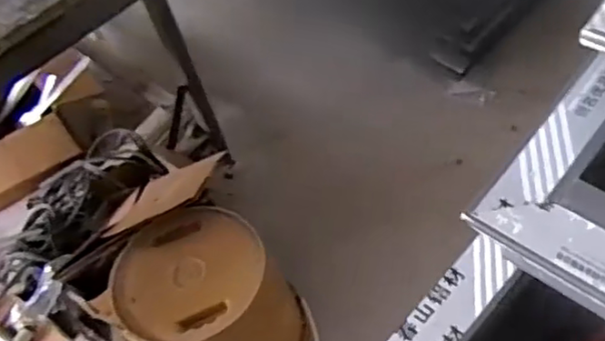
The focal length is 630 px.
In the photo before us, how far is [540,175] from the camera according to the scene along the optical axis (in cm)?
42.3

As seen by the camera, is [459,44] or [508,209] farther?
[459,44]

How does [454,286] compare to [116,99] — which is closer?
[454,286]

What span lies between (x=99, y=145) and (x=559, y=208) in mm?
1364

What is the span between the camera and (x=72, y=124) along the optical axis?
1758 millimetres

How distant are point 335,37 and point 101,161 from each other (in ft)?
2.719

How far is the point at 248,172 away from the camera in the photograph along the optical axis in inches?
79.72

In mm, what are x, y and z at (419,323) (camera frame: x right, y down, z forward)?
(88, 116, 462)

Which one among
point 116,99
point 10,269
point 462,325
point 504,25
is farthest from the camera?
point 116,99

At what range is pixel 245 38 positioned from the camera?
1957 mm

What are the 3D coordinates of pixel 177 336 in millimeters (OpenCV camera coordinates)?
(-204, 280, 1085)

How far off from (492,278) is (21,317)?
46.16 inches

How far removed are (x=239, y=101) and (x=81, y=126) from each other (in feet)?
1.433

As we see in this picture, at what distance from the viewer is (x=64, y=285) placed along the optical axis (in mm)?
1278

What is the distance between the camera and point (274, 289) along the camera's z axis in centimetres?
127.3

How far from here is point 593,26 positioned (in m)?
0.393

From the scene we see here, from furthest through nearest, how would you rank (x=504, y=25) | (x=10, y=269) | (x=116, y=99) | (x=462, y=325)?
(x=116, y=99)
(x=504, y=25)
(x=10, y=269)
(x=462, y=325)

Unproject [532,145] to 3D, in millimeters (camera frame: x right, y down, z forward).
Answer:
(168, -19, 439)

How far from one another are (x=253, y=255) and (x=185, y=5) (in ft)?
3.259

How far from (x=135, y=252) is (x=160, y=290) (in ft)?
0.295

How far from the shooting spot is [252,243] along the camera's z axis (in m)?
1.116

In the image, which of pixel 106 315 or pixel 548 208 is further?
pixel 106 315

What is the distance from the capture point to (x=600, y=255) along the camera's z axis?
37.8 cm
